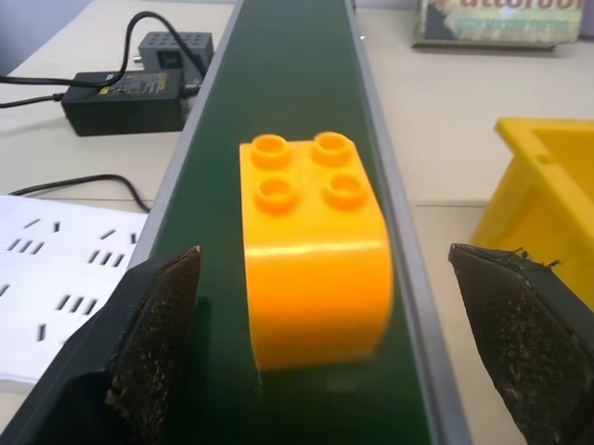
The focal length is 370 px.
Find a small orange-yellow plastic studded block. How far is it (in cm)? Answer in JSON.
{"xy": [318, 266], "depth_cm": 8.0}
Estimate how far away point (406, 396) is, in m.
0.091
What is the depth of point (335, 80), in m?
0.213
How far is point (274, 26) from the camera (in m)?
0.278
